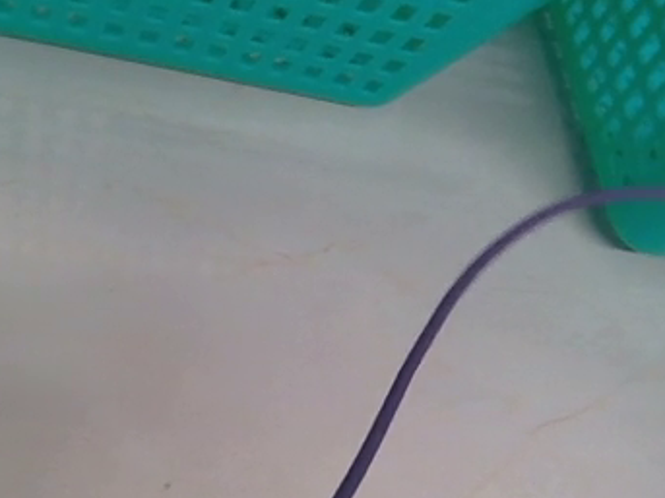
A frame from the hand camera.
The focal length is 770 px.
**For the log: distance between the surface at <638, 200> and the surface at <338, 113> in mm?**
104mm

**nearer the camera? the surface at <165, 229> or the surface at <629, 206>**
The surface at <165, 229> is nearer the lens.

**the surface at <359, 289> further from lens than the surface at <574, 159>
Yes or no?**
no

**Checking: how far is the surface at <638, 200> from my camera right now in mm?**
I'd say 266mm.

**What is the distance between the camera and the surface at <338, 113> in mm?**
It's roughly 272mm from the lens.

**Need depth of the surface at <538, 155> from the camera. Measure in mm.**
About 299mm from the camera.

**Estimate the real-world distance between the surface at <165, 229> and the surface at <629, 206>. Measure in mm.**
It comes to 156mm.

